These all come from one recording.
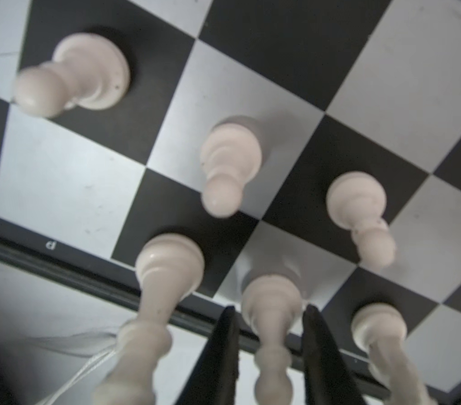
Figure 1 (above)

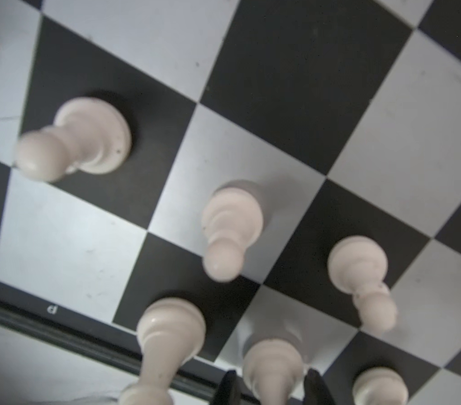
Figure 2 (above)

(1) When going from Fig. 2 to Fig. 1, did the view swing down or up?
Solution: Down.
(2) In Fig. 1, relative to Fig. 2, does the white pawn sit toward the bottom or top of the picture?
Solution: Top.
